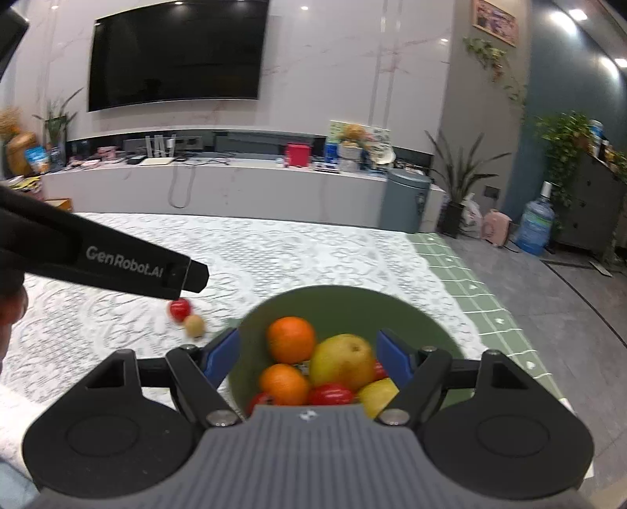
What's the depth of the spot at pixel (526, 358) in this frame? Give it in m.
0.322 metres
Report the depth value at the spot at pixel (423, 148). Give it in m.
1.793 metres
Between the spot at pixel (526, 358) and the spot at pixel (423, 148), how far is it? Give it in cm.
179.6 centimetres
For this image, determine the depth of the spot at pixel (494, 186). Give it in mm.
1957 millimetres
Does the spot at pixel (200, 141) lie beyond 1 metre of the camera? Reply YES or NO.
YES
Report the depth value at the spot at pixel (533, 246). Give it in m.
1.799 metres
